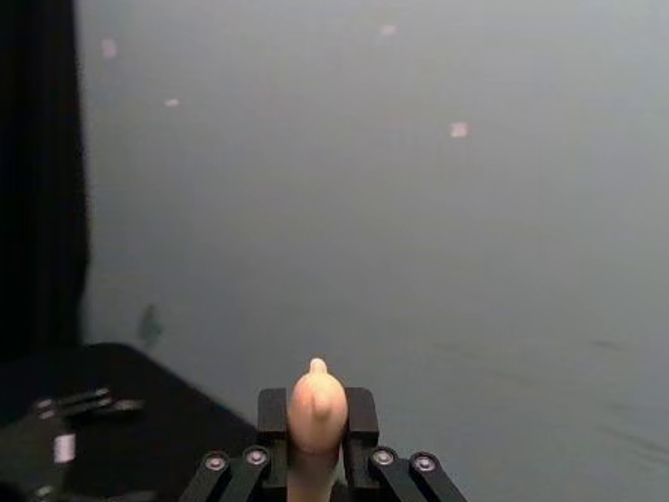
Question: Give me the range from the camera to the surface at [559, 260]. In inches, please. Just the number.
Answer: 17.4

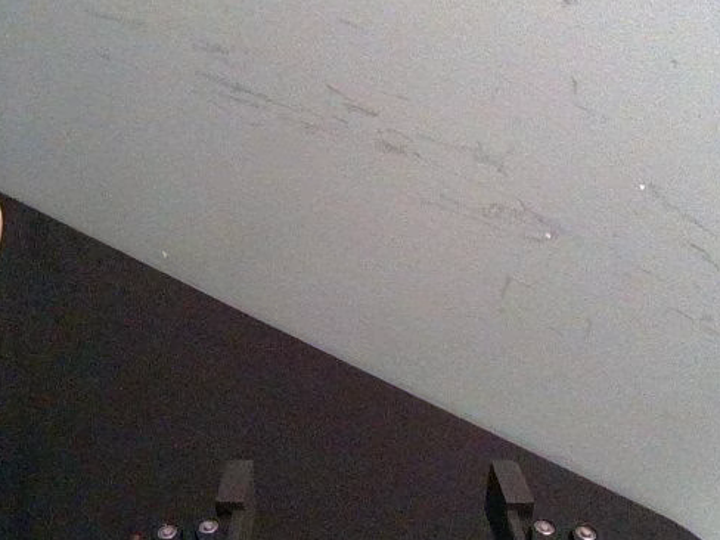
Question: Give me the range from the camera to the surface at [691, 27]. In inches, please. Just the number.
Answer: 13.2

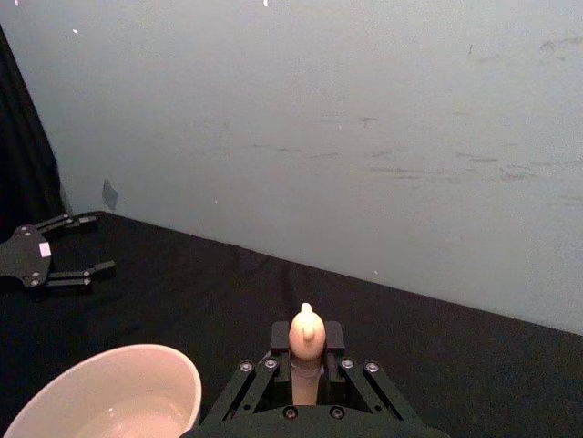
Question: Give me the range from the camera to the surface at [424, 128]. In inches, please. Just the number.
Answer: 15.4

